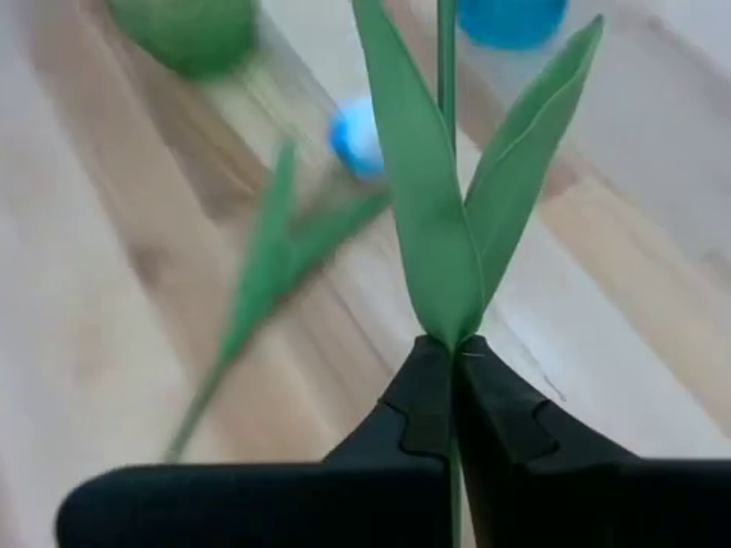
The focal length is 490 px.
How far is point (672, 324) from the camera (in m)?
0.213
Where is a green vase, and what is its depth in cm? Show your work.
Location: (194, 32)
Edges: (134, 39), (255, 39)
Apparent size = 255 − 134 = 121 px
Physical size ≈ 5.9 cm
Distance = focal length × physical size ÷ apparent size = 490 × 5.9 ÷ 121 = 23.9 cm
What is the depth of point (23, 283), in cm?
23.8
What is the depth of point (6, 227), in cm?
25.0
